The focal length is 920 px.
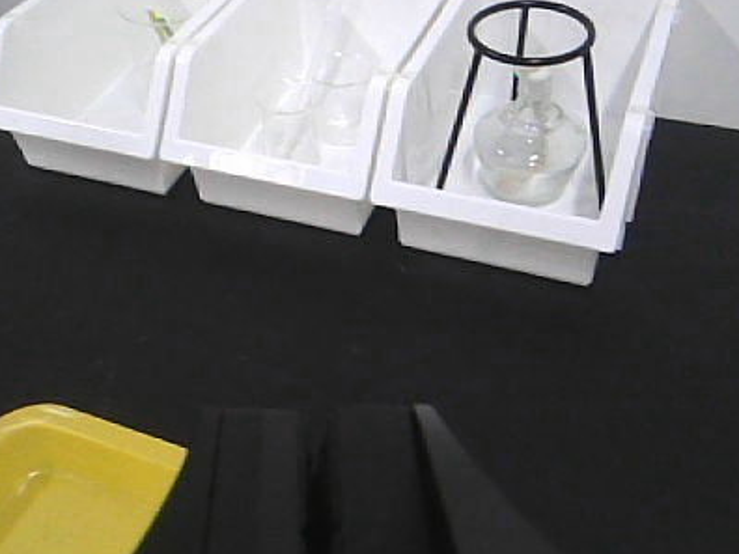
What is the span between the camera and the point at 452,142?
0.63 metres

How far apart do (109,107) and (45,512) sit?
40.3 centimetres

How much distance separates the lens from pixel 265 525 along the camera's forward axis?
90mm

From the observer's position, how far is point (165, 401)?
1.808 ft

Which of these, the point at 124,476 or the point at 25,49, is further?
the point at 25,49

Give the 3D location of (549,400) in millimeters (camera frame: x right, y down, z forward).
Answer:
(103, 71, 545)

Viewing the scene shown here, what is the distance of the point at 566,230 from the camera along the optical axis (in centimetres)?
56.1

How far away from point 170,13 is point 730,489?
59.7cm

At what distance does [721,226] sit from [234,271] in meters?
0.34

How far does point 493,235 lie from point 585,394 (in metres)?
0.12

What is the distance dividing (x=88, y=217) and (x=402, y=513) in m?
0.63

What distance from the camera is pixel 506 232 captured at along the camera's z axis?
0.57m

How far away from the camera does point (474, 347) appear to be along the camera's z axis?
0.58m

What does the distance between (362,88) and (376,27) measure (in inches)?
2.05

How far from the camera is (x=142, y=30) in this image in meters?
0.81

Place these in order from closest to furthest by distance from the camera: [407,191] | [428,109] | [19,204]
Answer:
[407,191] < [428,109] < [19,204]

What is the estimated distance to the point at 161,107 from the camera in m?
0.64

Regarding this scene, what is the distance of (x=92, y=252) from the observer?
653mm

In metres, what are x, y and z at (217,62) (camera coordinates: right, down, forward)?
(-0.112, -0.158, 0.666)

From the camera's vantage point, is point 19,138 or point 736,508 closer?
point 736,508

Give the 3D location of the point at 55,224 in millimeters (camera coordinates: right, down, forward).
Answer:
(-235, -39, 677)

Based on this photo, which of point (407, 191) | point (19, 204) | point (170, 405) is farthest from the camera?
point (19, 204)
